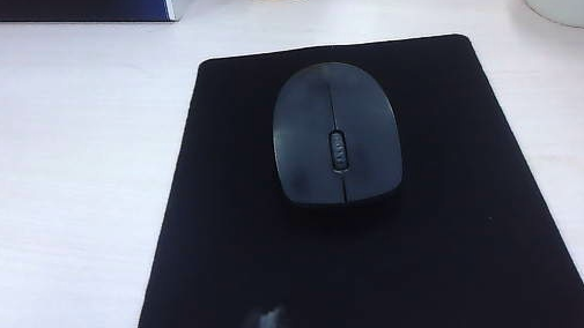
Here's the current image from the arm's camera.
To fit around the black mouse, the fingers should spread 0.061 m.
